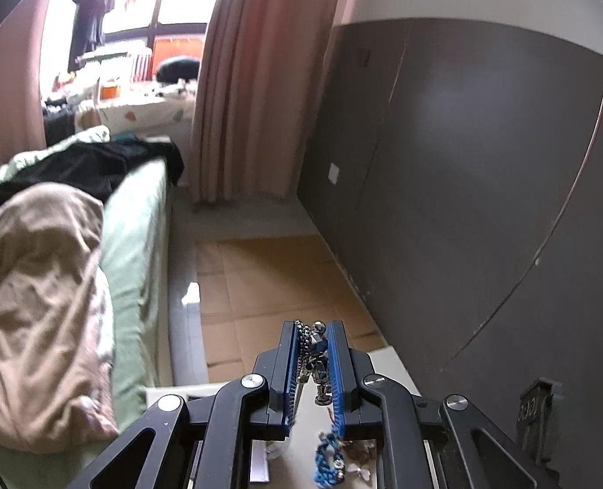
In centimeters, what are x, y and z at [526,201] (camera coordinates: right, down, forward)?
(53.4, -11.2, 47.4)

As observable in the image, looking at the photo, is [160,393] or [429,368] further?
[429,368]

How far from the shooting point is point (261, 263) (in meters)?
1.271

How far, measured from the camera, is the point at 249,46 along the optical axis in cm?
108.9

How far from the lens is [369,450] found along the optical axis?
0.295 meters

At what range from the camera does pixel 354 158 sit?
116.7 centimetres

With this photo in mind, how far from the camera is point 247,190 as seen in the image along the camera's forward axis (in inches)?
64.01

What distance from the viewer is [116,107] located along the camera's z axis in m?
1.110

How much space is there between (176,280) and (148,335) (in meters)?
0.647

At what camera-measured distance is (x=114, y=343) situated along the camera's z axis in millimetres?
375

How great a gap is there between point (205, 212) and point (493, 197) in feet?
4.687

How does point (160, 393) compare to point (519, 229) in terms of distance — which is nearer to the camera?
point (160, 393)

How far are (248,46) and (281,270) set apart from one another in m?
1.155

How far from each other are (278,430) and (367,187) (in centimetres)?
111.4

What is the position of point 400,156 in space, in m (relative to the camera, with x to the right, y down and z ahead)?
(0.353, -0.321, 0.893)

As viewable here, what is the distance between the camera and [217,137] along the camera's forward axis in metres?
1.320
